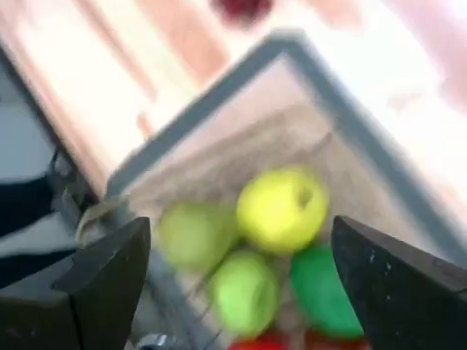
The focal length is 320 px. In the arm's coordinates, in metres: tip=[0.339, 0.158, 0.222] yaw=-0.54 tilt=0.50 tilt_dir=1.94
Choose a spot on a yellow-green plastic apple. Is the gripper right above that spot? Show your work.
Yellow-green plastic apple: at (282, 204)
Where the gripper would land: (302, 187)
Error right in the picture ≈ -0.014 m
Error up in the picture ≈ -0.014 m
Picture right, in the arm's axes = (cos(yaw), sin(yaw)) = (cos(-0.54), sin(-0.54)) = (0.858, -0.514)
Picture up, in the arm's axes = (-sin(yaw), cos(yaw)) = (0.514, 0.858)
Move = error right × picture right + error up × picture up = -0.014 × (0.858, -0.514) + (-0.014) × (0.514, 0.858) = (-0.019, -0.005) m
Goal = tip + move = (0.339, 0.158) + (-0.019, -0.005) = (0.320, 0.153) m
Distance to move = √((-0.019)² + (-0.005)²) = 0.01965 m
Lined up (within 0.02 m)? 0.01965 < 0.02, so yes
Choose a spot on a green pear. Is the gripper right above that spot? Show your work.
Green pear: at (198, 229)
Where the gripper would land: (302, 187)
Error right in the picture ≈ -0.088 m
Error up in the picture ≈ -0.041 m
Picture right, in the arm's axes = (cos(yaw), sin(yaw)) = (cos(-0.54), sin(-0.54)) = (0.858, -0.514)
Picture up, in the arm's axes = (-sin(yaw), cos(yaw)) = (0.514, 0.858)
Move = error right × picture right + error up × picture up = -0.088 × (0.858, -0.514) + (-0.041) × (0.514, 0.858) = (-0.097, 0.010) m
Goal = tip + move = (0.339, 0.158) + (-0.097, 0.010) = (0.242, 0.168) m
Distance to move = √((-0.097)² + 0.010²) = 0.098 m
Lined up (within 0.02 m)? 0.098 ≥ 0.02, so no
